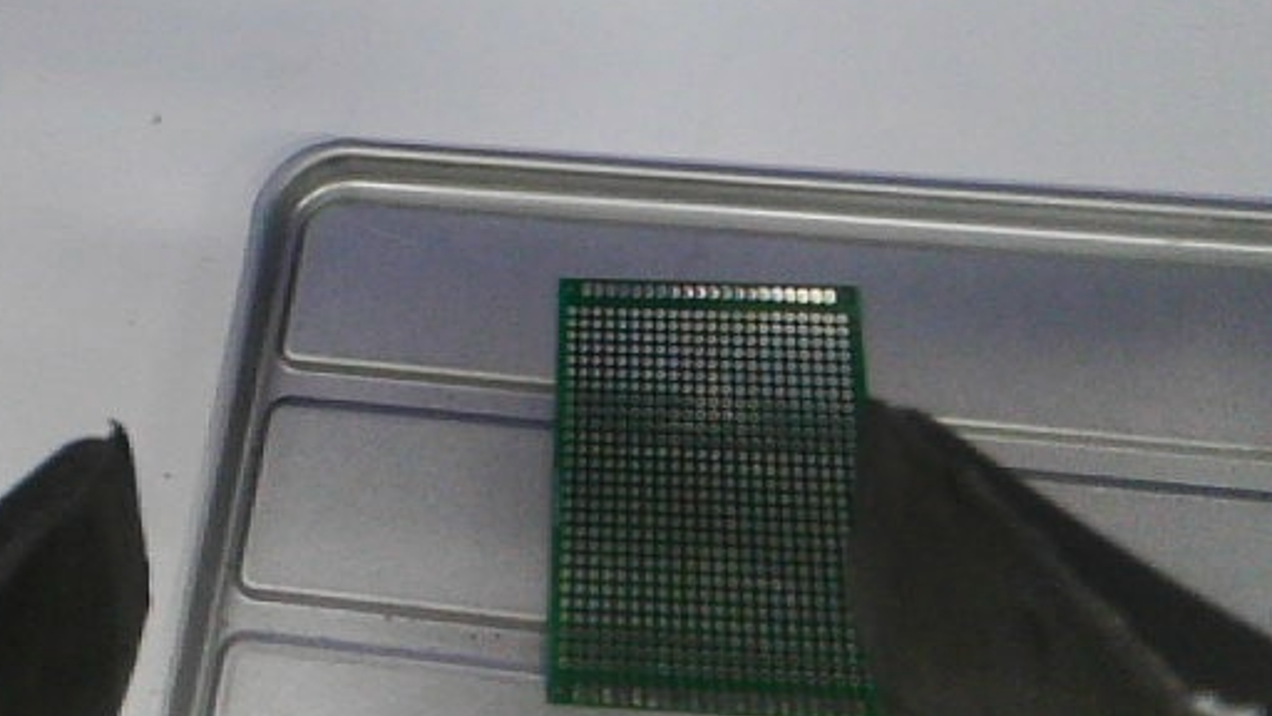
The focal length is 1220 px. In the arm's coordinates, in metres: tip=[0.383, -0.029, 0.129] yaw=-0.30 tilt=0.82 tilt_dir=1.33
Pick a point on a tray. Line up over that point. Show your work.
Tray: at (1089, 334)
Spot straight below the gripper: (544, 647)
Offset right in the picture ≈ 0.109 m
Offset up in the picture ≈ 0.056 m
Picture right, in the arm's axes = (cos(yaw), sin(yaw)) = (cos(-0.30), sin(-0.30)) = (0.955, -0.296)
Picture up, in the arm's axes = (-sin(yaw), cos(yaw)) = (0.296, 0.955)
Move = offset right × picture right + offset up × picture up = 0.109 × (0.955, -0.296) + 0.056 × (0.296, 0.955) = (0.121, 0.021) m
New position = tip + move = (0.383, -0.029) + (0.121, 0.021) = (0.504, -0.008) m
Distance to move = √(0.121² + 0.021²) = 0.123 m
Lined up already (within 0.02 m)? 0.123 ≥ 0.02, so no
